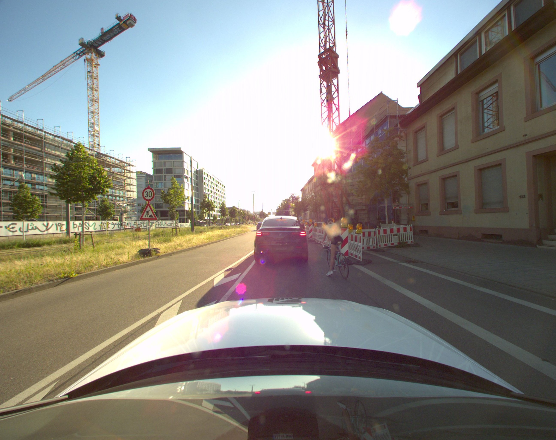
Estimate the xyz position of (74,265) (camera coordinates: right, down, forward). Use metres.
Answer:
(-6.64, 1.46, 6.66)

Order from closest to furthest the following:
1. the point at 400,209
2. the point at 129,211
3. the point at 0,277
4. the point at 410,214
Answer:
the point at 0,277 → the point at 410,214 → the point at 400,209 → the point at 129,211

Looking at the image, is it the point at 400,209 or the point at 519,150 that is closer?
the point at 519,150

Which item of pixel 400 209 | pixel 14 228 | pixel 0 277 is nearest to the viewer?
pixel 0 277

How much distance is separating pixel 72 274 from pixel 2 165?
5049 cm

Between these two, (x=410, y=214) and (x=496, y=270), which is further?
(x=410, y=214)

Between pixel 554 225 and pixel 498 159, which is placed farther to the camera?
pixel 498 159

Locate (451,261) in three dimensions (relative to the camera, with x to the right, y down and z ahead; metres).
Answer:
(5.78, 1.43, 7.08)

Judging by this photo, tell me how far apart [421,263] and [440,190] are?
26.2 ft

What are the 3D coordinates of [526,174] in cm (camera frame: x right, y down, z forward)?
(987, -177, 838)

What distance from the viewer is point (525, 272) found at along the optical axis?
5.36m

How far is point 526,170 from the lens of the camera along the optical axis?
838cm

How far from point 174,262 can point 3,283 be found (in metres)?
3.91

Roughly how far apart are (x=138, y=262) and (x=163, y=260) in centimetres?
82

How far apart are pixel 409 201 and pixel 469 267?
419 inches

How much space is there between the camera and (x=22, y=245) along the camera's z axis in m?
17.1

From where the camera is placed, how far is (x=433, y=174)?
13228mm

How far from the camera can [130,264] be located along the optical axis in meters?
7.15

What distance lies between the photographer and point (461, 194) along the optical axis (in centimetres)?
1129

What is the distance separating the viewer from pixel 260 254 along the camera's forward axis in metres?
7.59

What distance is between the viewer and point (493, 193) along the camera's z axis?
32.2ft

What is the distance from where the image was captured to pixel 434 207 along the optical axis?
13.2 m

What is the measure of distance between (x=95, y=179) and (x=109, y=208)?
2579 cm
